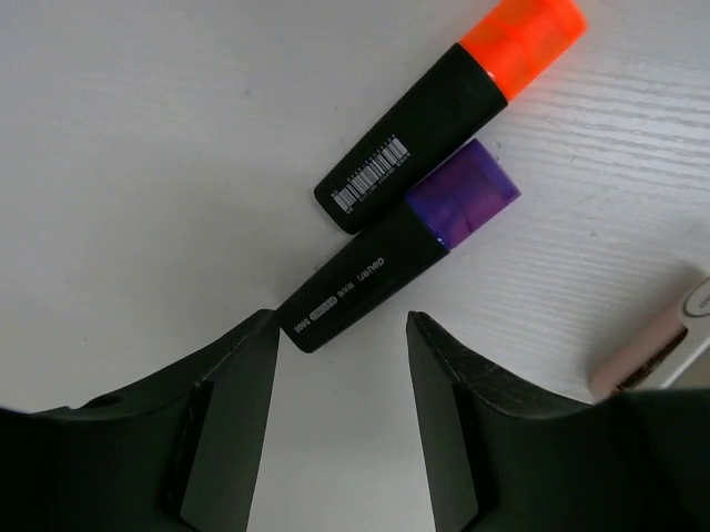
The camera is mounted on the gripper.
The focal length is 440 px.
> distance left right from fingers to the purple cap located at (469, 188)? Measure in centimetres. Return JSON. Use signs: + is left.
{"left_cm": -4.4}
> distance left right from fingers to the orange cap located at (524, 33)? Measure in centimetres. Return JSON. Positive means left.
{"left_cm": -5.8}
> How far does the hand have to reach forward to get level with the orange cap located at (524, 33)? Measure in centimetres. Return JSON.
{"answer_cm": 6.2}
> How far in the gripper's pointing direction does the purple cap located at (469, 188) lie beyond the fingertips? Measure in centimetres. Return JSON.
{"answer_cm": 3.4}
